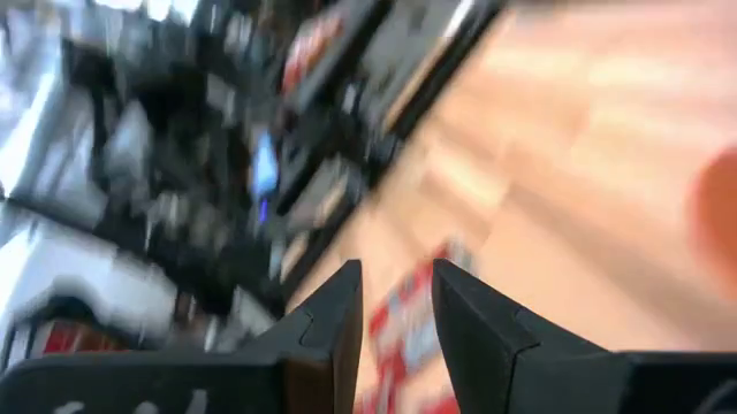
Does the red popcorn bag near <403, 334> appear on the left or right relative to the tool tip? From what I can see, right.
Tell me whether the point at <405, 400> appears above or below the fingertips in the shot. In the shot, the point at <405, 400> is below the fingertips.
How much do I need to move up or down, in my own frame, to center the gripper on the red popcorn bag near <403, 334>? It's 236 mm down.
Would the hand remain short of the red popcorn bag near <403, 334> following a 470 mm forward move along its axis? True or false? False.
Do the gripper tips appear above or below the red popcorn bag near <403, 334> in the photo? The gripper tips appear above the red popcorn bag near <403, 334> in the photo.
